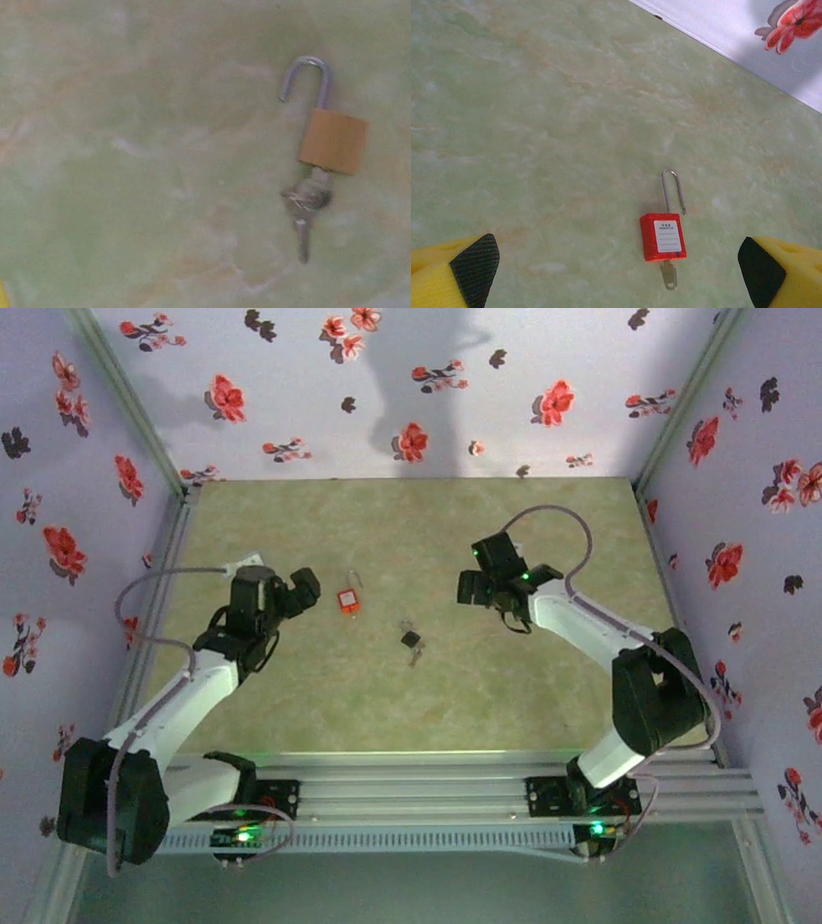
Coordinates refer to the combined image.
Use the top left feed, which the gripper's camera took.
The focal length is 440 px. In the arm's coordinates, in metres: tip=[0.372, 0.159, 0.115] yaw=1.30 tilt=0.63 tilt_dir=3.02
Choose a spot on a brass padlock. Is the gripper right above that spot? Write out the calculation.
Brass padlock: at (333, 141)
Where the gripper would land: (237, 249)
Gap right in the image ~ 0.043 m
Gap up in the image ~ 0.045 m
Image right, in the arm's axes = (cos(yaw), sin(yaw)) = (cos(1.30), sin(1.30)) = (0.267, 0.964)
Image up, in the arm's axes = (-sin(yaw), cos(yaw)) = (-0.964, 0.267)
Move = gap right * image right + gap up * image up = 0.043 * (0.267, 0.964) + 0.045 * (-0.964, 0.267) = (-0.032, 0.053) m
Target = tip + move = (0.372, 0.159) + (-0.032, 0.053) = (0.340, 0.212) m
Distance to move = sqrt((-0.032)**2 + 0.053**2) = 0.062 m
Lined up (within 0.02 m)? 0.062 >= 0.02, so no
